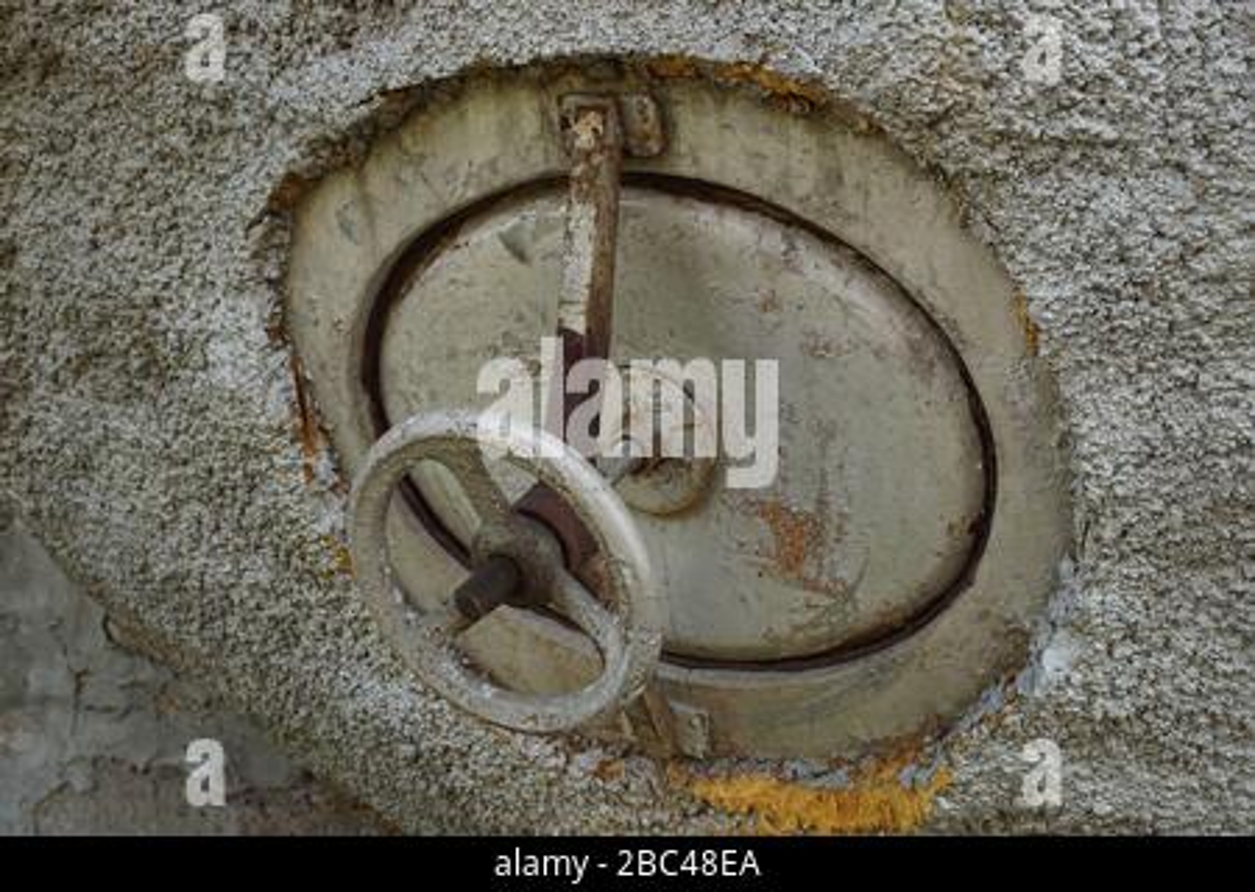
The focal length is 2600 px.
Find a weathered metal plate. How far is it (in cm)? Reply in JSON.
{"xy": [804, 190], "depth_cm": 181.1}
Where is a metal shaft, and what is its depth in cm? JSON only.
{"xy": [506, 572], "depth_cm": 177.7}
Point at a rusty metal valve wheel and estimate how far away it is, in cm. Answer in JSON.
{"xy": [531, 558], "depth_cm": 177.1}
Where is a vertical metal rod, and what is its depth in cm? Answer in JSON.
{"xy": [589, 238], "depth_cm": 180.4}
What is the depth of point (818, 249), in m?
1.841
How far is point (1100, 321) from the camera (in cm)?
174.2
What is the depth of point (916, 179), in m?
1.776
